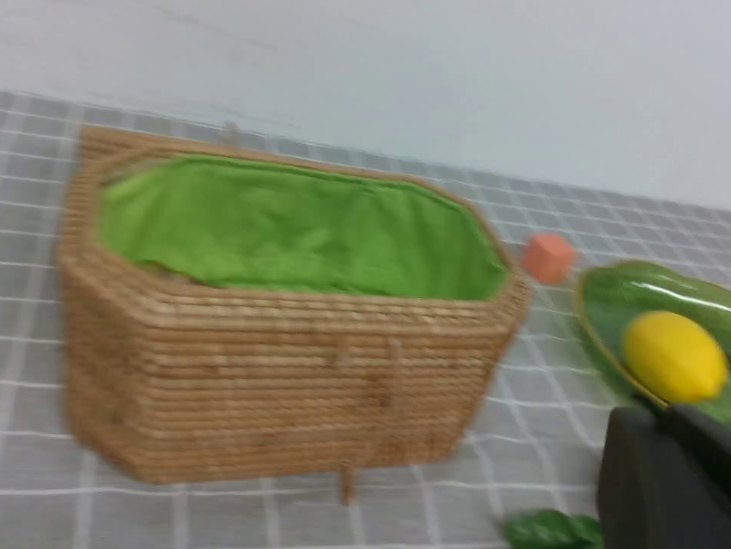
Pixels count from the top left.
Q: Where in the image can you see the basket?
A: (288, 366)
